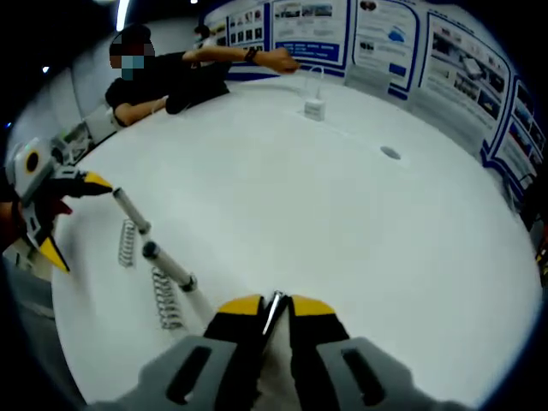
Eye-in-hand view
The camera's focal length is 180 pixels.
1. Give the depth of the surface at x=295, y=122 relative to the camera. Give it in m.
0.316 m
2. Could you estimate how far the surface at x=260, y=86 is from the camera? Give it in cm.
56.4 cm
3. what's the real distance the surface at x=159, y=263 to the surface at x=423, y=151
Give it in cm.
48.0 cm
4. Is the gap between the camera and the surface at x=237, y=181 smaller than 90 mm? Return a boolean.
false
